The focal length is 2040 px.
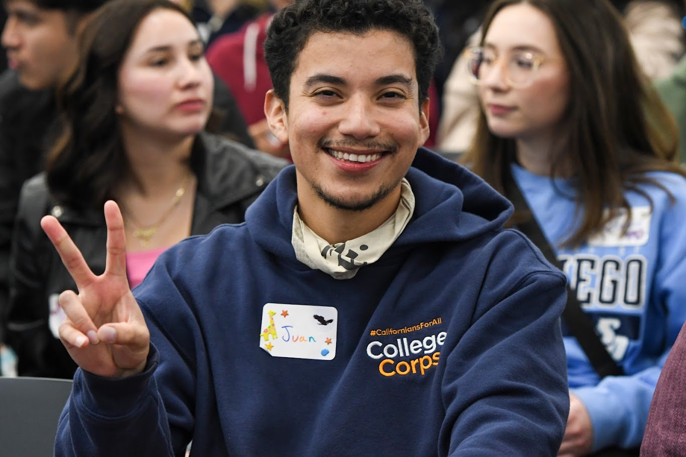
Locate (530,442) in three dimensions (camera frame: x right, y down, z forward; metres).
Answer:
(0.38, 0.43, 4.11)

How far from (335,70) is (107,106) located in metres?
3.76

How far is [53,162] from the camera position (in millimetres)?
8312

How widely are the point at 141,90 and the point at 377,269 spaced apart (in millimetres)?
3435

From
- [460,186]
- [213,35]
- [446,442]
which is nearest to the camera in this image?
[446,442]

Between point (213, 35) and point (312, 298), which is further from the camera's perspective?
point (213, 35)

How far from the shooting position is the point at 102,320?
4.11 m

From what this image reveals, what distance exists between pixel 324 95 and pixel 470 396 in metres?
0.87

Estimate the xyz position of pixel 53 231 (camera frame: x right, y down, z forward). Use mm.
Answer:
(-556, 5, 3916)

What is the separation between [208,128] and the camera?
9070mm

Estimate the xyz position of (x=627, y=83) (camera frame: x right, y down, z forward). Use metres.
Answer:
(1.06, -0.54, 7.61)

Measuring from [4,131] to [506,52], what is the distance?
3742 millimetres

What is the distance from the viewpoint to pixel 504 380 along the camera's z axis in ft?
13.9

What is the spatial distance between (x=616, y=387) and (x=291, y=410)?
6.48 ft

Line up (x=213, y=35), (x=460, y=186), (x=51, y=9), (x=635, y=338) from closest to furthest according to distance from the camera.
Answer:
(x=460, y=186) → (x=635, y=338) → (x=51, y=9) → (x=213, y=35)

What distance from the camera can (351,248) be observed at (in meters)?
4.83

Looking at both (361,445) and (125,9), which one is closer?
(361,445)

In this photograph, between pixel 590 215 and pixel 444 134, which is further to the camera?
pixel 444 134

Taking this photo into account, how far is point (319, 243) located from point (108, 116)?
3.59 meters

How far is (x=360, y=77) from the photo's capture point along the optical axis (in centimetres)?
464

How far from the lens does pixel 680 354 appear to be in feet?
13.8

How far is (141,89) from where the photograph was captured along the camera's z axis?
8.12 m

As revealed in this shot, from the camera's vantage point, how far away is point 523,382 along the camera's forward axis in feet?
14.0
